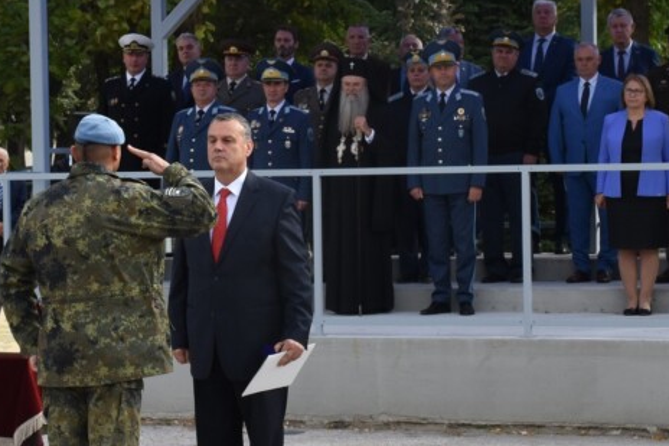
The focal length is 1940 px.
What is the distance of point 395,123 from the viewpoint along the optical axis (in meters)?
13.2

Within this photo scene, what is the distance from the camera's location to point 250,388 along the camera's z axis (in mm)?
7758

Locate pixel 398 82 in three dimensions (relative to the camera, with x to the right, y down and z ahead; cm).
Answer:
(48, -105, 1463)

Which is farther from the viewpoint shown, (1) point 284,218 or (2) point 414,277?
(2) point 414,277

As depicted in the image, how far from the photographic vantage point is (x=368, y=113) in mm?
13279

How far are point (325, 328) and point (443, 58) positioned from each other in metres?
2.01

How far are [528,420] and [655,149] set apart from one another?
79.4 inches

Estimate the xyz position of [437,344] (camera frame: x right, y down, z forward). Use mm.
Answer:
(622, 731, 11740)

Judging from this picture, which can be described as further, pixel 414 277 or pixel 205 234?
pixel 414 277

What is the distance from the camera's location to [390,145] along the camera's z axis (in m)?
13.2

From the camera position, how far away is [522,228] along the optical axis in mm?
11815

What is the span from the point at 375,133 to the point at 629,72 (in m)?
1.93

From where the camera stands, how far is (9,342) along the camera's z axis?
8611 mm

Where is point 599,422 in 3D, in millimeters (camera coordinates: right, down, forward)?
(1547, 1163, 11379)

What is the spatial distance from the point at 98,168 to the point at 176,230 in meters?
0.39

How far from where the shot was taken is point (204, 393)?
8083mm

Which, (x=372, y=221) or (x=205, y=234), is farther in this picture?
(x=372, y=221)

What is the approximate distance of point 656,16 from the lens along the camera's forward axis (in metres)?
31.3

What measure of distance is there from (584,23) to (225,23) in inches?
673

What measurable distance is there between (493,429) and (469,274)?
4.75 feet

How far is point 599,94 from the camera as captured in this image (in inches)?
521
